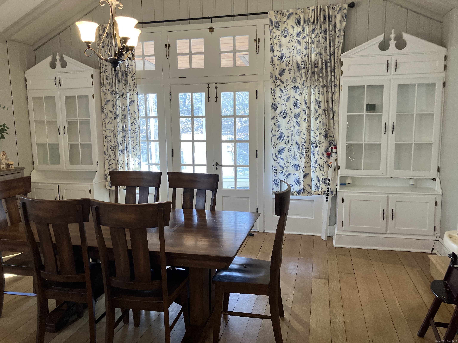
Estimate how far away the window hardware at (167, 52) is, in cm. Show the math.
Edge pixels: (168, 44), (167, 58)
Real size ~ 20.0 cm
Size in the image = sqrt((168 - 167)**2 + (58 - 44)**2) = 14 px
Focal length ~ 370 px
Depth = focal length * real size / size in the image = 370 * 20.0 / 14 = 528.6 cm
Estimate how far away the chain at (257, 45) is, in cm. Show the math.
Edge pixels: (257, 38), (257, 54)
Real size ~ 20.7 cm
Size in the image = 54 - 38 = 16 px
Depth = focal length * real size / size in the image = 370 * 20.7 / 16 = 478.7 cm
